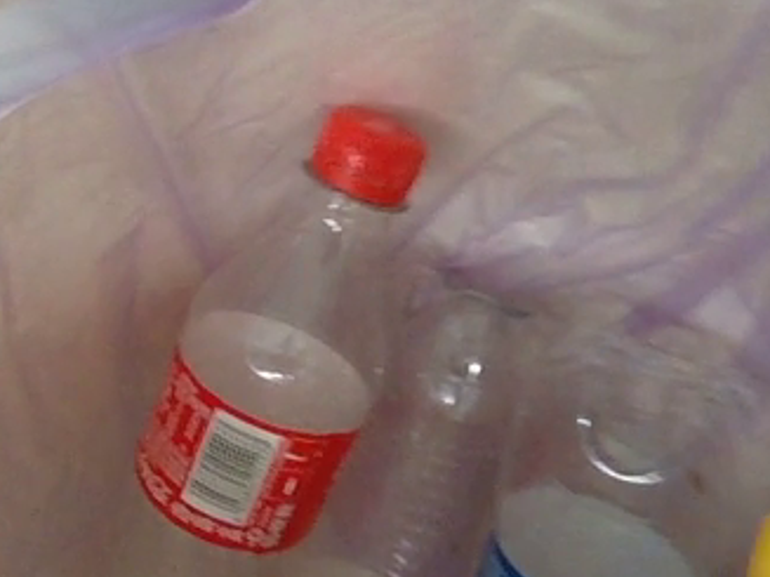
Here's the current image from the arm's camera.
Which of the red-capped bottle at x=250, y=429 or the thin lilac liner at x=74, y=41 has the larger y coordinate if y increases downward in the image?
the red-capped bottle

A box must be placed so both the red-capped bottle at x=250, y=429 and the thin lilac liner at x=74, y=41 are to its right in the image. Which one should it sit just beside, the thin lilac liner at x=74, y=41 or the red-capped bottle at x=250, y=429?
the thin lilac liner

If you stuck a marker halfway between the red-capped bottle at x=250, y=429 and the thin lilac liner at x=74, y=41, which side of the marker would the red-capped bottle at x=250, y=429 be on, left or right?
right

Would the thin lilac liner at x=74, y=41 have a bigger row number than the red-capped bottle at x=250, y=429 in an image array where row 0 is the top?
no

